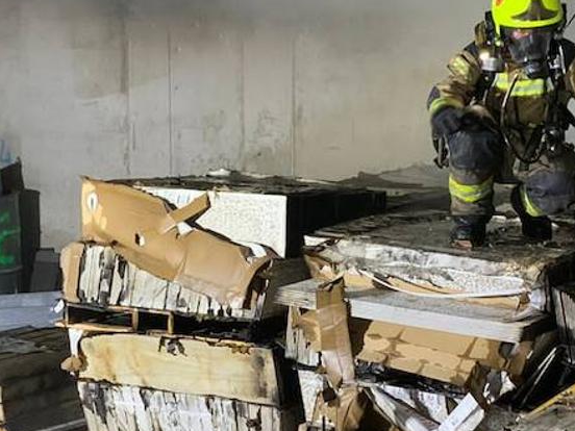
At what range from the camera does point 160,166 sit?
7.79 meters

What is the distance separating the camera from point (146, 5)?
778 centimetres

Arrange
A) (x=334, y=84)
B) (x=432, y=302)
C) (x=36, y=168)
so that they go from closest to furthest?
(x=432, y=302) < (x=334, y=84) < (x=36, y=168)

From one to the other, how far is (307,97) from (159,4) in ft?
4.38

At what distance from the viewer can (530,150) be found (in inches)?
183

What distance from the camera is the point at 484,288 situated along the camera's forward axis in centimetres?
424

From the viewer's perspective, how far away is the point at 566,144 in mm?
4630

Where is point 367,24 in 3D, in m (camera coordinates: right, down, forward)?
(0.48, -1.16, 6.89)

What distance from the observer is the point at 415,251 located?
4.43 metres

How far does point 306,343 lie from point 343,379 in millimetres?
216

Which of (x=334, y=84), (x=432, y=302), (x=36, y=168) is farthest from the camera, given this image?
(x=36, y=168)

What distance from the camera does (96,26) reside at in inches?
314

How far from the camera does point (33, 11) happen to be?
8258mm

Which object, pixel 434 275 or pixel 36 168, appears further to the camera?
pixel 36 168

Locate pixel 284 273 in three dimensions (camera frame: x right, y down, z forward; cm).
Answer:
(-1, 25, 478)

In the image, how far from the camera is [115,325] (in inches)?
197

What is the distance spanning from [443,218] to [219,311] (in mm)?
1208

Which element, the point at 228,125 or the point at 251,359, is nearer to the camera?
the point at 251,359

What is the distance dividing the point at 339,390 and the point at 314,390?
14 cm

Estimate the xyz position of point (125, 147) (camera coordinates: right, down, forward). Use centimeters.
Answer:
(-114, -48, 793)

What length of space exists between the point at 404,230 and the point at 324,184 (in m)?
0.78

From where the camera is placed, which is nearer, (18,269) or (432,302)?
(432,302)

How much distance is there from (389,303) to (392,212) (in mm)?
1335
